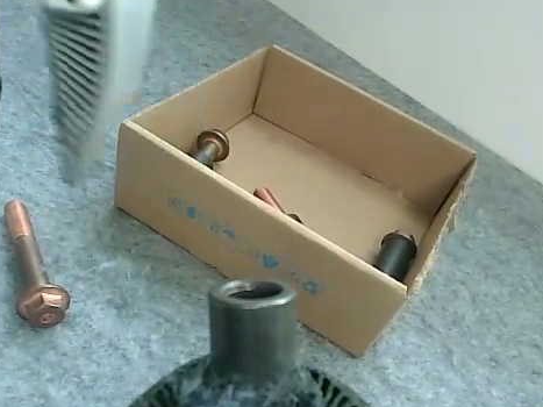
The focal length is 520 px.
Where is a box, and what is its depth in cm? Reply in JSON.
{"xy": [249, 242], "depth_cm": 24.2}
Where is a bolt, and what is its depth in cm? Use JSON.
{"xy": [34, 266], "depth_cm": 22.9}
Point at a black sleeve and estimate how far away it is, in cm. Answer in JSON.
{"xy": [252, 330], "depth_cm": 10.3}
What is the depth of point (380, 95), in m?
0.47
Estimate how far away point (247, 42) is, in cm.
46.3
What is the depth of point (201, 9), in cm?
48.2
